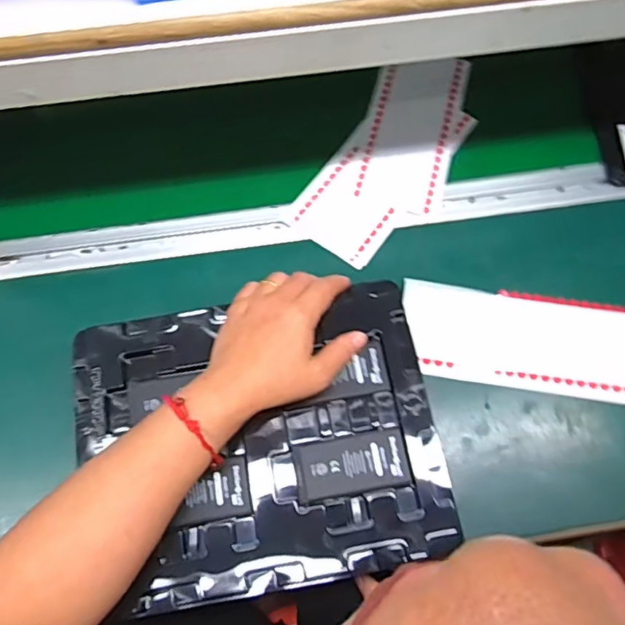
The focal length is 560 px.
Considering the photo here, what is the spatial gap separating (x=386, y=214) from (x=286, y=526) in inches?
12.04

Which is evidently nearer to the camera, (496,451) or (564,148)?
(496,451)

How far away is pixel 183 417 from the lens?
1.268 feet

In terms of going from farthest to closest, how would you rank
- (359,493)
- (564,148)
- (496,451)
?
(564,148), (496,451), (359,493)

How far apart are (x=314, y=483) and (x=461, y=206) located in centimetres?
31.4

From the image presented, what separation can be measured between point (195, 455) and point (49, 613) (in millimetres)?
125

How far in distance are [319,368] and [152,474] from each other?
0.139 meters

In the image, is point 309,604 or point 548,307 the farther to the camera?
point 309,604

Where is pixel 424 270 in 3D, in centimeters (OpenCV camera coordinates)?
(10.6, -4.0, 52.9)

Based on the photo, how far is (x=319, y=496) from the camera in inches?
16.52

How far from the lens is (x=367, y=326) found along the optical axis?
46.0 centimetres

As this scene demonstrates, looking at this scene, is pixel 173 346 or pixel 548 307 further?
pixel 548 307

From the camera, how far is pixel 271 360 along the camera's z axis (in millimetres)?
412

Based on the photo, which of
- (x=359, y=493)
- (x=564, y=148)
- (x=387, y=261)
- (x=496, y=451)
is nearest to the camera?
(x=359, y=493)

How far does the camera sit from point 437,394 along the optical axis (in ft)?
1.624

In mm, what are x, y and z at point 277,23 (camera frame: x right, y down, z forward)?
(-23, -186, 356)

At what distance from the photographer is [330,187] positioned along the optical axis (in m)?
0.564

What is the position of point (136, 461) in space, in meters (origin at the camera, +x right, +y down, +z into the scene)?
(-0.121, 0.102, 0.378)

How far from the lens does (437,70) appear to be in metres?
0.630

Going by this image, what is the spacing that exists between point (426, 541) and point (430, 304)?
0.206m

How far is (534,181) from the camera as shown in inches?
22.68

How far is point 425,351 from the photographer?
1.659ft

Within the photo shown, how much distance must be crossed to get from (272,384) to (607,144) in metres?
0.440
